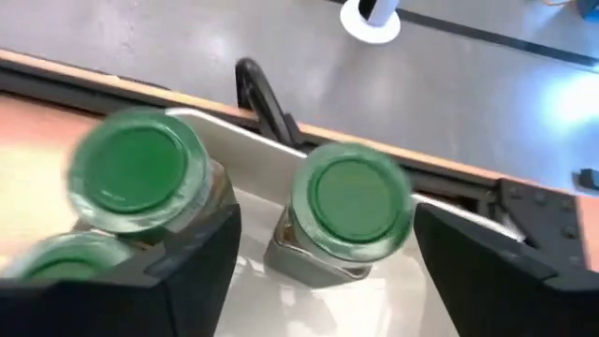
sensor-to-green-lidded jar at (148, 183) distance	0.100 metres.
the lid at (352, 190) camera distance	0.107 metres.
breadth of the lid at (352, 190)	0.042 metres.
